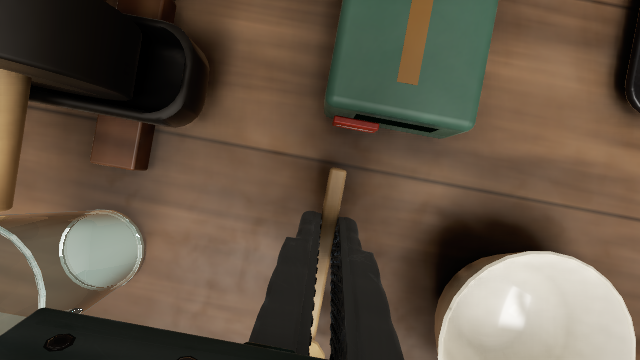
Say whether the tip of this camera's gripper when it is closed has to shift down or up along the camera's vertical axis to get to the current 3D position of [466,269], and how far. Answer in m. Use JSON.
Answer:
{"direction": "down", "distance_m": 0.024}

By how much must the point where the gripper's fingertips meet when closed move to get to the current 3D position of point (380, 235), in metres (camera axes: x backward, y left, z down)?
(-0.040, -0.040, 0.008)

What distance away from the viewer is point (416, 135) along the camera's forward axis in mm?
246

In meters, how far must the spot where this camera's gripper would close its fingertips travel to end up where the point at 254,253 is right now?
0.068

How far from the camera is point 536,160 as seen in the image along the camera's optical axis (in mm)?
247

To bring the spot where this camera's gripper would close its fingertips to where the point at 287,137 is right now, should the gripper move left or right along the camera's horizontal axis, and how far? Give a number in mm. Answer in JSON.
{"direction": "left", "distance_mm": 27}

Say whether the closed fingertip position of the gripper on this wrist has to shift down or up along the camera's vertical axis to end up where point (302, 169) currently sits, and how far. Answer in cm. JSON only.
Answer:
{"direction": "up", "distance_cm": 3.9}

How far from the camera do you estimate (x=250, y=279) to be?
246 mm

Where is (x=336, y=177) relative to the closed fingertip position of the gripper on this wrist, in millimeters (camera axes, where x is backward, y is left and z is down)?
(5, -6, -33)

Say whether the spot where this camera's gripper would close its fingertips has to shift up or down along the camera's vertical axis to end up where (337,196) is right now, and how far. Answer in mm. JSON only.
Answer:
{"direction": "up", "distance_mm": 22}

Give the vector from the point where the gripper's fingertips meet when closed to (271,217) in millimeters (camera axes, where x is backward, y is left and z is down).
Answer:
(-39, 39, -5)

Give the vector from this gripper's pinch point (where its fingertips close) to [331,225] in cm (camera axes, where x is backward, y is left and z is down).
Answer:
(0.5, -0.3, -0.5)

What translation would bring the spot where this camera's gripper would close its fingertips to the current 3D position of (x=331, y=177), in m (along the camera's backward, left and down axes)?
(0.005, -0.003, -0.033)

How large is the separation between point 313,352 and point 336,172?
0.357 ft

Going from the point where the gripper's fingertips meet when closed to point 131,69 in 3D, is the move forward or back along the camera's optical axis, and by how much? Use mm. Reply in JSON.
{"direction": "back", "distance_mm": 30}

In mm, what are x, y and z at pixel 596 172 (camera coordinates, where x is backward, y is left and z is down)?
(-248, -201, -5)

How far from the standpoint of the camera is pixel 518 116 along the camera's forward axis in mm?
246

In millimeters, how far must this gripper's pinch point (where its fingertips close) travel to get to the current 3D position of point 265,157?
75
